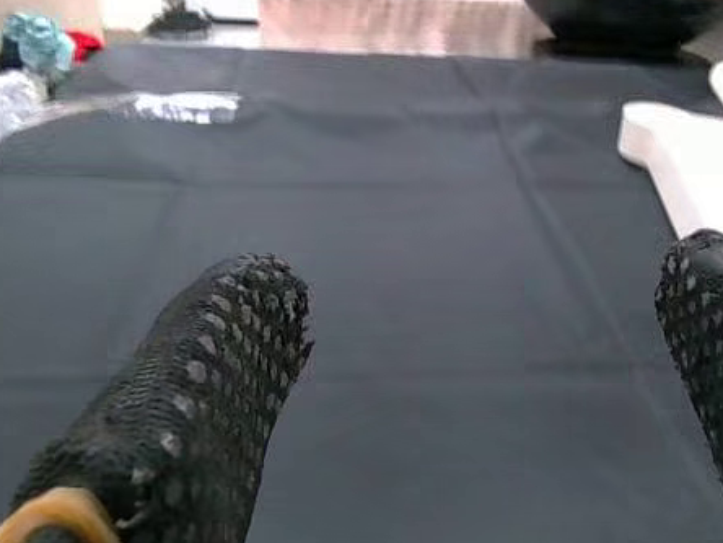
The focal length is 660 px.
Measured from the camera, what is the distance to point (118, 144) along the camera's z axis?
49.0 centimetres

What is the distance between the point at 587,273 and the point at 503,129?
0.221 metres

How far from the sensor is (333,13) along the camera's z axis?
45.72 inches

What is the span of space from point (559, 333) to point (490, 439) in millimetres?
82

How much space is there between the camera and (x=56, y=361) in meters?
0.294

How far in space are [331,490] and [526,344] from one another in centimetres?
12.2

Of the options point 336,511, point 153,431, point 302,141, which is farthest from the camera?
point 302,141

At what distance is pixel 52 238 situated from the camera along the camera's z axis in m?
0.378

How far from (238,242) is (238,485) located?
312mm

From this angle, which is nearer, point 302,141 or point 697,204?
point 697,204

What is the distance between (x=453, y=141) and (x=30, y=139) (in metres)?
0.313

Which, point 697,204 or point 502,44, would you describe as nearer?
point 697,204

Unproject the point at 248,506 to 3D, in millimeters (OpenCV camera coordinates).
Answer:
(-13, 28, 80)

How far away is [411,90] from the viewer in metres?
0.629

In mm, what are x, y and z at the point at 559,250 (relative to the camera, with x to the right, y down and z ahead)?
(119, -13, 384)

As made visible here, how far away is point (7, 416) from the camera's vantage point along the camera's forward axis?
0.268 meters

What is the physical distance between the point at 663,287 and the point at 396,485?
0.166m

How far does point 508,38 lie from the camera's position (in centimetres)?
116.6

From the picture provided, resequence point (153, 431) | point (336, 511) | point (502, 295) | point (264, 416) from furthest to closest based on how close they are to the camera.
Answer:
point (502, 295)
point (336, 511)
point (264, 416)
point (153, 431)

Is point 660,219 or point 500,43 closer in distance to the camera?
point 660,219

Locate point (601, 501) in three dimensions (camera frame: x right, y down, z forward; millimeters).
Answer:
(88, 83, 235)

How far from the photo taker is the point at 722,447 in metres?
0.079

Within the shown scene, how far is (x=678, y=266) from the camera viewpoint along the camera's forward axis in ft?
0.296
